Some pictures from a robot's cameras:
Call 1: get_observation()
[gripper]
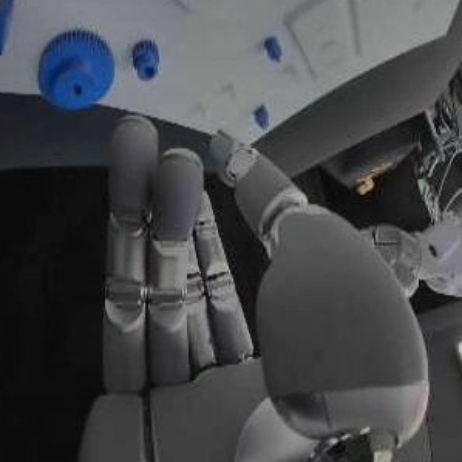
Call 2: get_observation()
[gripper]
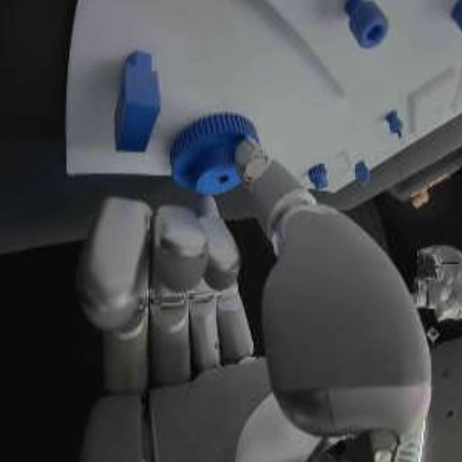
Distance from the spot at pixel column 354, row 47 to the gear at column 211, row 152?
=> 9.3 cm.
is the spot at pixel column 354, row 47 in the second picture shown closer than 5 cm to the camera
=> No.
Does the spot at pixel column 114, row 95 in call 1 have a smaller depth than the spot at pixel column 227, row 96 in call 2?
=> No.
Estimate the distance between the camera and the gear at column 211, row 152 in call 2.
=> 11.9 cm.
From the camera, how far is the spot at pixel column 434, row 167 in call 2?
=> 88.1 cm.
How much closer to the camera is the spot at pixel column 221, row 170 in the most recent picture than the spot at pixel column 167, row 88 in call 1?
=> 6.8 cm.
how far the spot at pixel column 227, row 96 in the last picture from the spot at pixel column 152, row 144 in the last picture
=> 5.0 cm.
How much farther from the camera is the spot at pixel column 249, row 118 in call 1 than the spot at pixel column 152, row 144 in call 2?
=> 17.4 cm.
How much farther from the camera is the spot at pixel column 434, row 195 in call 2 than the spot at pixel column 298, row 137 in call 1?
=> 128.1 cm.
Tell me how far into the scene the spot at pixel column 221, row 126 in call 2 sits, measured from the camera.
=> 11.0 cm.
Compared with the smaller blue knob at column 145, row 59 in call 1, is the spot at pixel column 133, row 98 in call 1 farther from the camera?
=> Yes.
